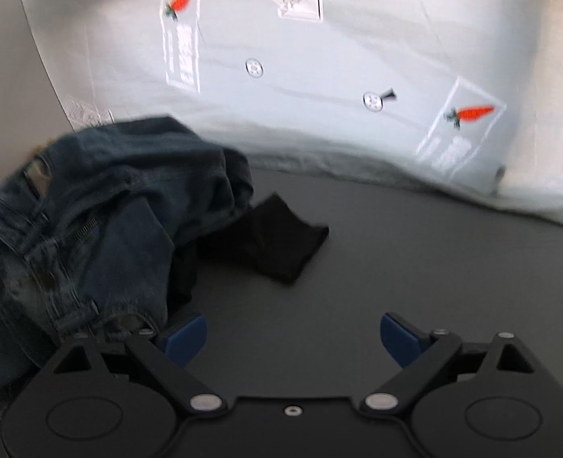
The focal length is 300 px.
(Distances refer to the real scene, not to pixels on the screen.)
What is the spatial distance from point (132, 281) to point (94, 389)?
0.781ft

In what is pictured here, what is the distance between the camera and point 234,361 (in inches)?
11.48

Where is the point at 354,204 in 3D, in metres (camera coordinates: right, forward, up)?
(0.110, 0.444, 0.037)

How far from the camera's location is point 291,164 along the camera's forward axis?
1.715 feet

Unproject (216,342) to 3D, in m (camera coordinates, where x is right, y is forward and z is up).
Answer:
(-0.073, 0.309, -0.125)

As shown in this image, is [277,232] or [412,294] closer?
[412,294]

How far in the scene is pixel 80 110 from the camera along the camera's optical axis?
50.9 cm

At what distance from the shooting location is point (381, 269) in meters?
0.355

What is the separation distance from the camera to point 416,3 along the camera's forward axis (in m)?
0.257

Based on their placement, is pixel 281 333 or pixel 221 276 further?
pixel 221 276

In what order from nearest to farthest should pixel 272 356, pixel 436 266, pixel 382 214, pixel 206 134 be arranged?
pixel 272 356, pixel 436 266, pixel 382 214, pixel 206 134

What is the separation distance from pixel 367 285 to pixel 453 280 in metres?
0.114

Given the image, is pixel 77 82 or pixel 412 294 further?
pixel 77 82

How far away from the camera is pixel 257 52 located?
0.399 m

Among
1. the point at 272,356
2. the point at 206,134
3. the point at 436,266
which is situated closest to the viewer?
the point at 272,356

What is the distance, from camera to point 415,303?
314 millimetres

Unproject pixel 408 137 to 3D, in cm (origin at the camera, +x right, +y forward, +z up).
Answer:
(18.7, 40.4, 13.8)

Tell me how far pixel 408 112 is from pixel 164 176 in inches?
13.03

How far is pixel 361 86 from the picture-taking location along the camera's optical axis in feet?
1.229

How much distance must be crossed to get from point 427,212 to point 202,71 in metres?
0.441

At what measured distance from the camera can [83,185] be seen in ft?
0.898

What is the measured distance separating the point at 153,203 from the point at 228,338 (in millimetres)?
167

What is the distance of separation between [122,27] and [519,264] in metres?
0.794
